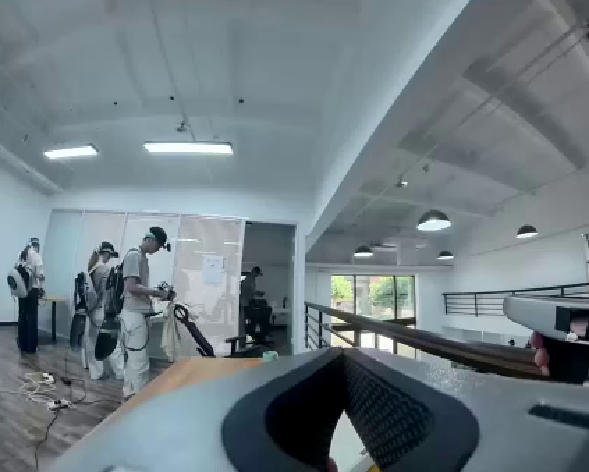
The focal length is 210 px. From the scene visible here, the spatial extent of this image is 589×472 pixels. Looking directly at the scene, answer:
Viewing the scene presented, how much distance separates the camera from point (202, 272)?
11.241ft

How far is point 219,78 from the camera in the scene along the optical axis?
2.453m

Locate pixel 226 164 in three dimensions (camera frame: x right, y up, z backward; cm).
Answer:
(-129.8, 131.9, -390.0)

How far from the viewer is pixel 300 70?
228.9cm

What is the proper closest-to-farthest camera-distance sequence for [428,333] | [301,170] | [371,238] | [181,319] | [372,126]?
[428,333], [372,126], [181,319], [301,170], [371,238]

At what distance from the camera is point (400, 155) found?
3.339 meters

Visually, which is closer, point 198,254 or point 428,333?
point 428,333

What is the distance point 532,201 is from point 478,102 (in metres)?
4.043

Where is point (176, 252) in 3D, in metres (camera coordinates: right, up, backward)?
(-1.999, -0.259, -3.449)

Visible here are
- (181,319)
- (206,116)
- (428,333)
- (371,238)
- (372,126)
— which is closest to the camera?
(428,333)

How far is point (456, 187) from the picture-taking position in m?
3.864

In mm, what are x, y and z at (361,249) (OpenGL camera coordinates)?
(1765, -367, -5368)

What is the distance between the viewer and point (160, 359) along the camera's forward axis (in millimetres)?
2980

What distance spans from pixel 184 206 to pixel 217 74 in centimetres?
218.8

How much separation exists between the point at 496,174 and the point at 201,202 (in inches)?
237.98

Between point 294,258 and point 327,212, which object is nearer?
point 327,212

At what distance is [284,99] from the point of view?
9.000 feet

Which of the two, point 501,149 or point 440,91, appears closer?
point 440,91

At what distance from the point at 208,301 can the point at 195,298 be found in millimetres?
213

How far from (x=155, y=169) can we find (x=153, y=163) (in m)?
0.130

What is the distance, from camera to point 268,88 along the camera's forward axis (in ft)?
8.504

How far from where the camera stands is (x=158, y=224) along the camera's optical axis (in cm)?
352.5

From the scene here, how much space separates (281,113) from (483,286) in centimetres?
730.6
